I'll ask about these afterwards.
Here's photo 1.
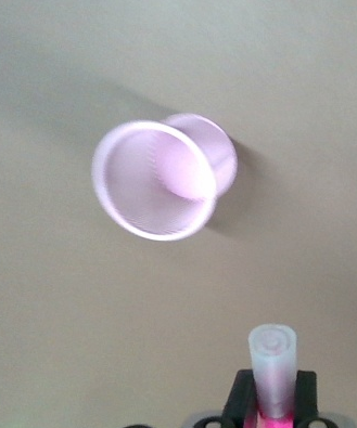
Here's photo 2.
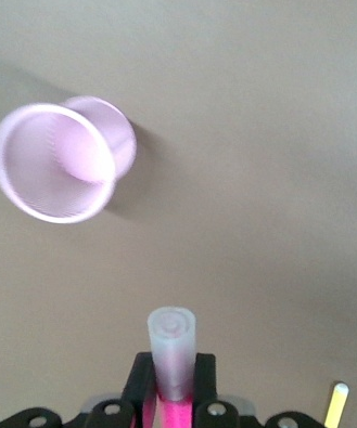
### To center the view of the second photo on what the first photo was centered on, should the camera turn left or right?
Left

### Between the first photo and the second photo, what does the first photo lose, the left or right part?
Right

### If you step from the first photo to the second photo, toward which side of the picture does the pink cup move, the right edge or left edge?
Left edge

